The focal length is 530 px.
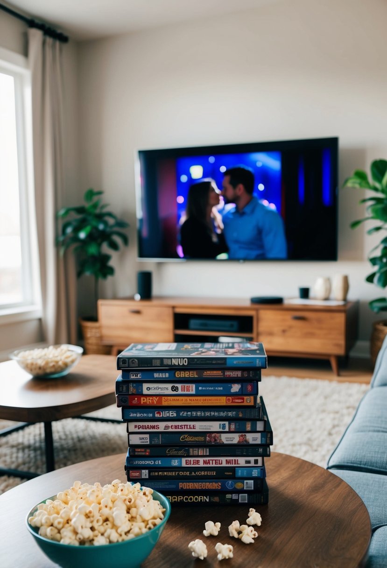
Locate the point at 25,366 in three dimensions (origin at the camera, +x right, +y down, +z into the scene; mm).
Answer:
(-676, 332, 2123)

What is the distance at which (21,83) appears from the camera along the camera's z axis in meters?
4.18

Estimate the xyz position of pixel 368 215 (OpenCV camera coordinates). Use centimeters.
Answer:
(128, -50, 385)

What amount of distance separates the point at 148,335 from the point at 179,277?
0.67 metres

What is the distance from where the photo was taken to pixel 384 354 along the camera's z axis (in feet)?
6.88

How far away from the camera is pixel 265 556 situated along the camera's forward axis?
0.76 m

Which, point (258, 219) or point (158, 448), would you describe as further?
point (258, 219)

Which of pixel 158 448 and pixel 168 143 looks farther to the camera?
pixel 168 143

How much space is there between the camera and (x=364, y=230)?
387 centimetres

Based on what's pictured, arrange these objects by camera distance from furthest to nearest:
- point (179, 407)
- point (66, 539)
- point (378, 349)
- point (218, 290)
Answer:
point (218, 290)
point (378, 349)
point (179, 407)
point (66, 539)

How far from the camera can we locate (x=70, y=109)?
4691mm

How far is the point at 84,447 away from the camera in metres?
2.34

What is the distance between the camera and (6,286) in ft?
13.5

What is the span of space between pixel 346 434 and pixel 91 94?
4.09 metres

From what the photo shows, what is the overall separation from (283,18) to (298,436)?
3112mm

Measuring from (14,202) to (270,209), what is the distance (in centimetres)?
203

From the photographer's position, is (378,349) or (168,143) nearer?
(378,349)

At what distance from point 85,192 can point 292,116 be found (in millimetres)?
1937

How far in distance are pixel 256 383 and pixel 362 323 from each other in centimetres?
327

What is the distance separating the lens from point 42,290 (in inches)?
168

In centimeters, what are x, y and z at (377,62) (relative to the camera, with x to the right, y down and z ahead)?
(130, -157, 372)

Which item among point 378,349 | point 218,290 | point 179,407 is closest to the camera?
point 179,407

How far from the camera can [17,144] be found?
4199 millimetres
